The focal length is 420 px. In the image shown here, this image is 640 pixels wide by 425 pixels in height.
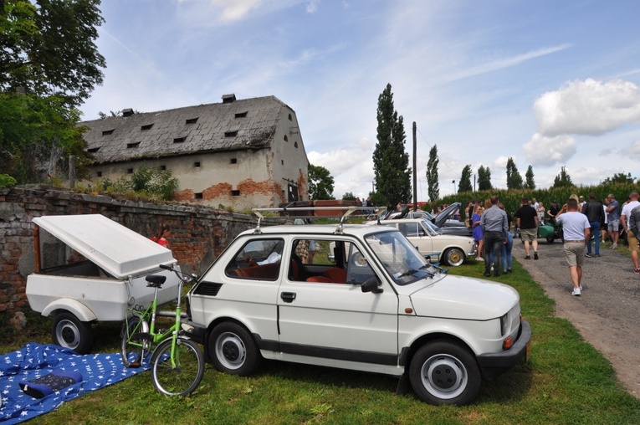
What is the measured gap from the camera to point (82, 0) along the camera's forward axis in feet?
70.3

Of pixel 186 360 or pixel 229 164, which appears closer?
pixel 186 360

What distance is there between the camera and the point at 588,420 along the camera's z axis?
367 centimetres

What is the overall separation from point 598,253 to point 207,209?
12058mm

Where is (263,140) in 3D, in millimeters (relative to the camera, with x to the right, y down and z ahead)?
(-3424, -4355, 25047)

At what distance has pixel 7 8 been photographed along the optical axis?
30.5ft

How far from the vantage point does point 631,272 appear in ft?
33.2

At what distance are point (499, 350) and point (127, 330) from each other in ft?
14.8

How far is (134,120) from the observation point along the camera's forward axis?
30609mm

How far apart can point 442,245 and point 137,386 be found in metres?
10.4

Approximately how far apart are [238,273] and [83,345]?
2.76m

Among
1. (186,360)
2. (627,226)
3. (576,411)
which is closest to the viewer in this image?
(576,411)

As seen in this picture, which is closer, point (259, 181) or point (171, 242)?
point (171, 242)

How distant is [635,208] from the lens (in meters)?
9.30

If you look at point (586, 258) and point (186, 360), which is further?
point (586, 258)

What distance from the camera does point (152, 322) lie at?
16.8 ft

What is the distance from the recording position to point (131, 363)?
526 centimetres

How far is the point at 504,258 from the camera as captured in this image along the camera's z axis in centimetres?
1102

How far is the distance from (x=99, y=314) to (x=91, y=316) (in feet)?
0.36

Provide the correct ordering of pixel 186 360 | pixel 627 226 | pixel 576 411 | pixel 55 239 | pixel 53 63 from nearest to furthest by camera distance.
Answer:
1. pixel 576 411
2. pixel 186 360
3. pixel 55 239
4. pixel 627 226
5. pixel 53 63

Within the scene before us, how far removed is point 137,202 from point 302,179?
21.8 meters

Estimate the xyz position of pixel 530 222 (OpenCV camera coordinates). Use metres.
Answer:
(6.20, 0.28, 12.24)

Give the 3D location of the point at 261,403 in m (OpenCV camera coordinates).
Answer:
(-0.60, 1.96, 4.27)
